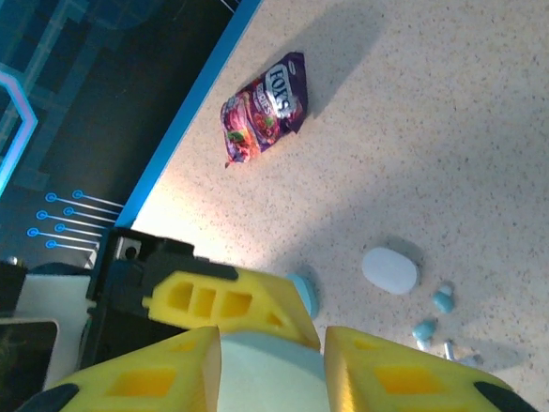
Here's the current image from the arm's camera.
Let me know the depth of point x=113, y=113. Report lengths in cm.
about 62.4 centimetres
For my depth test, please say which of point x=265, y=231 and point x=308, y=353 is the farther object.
point x=265, y=231
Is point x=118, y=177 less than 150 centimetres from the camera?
yes
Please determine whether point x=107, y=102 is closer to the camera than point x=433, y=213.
no
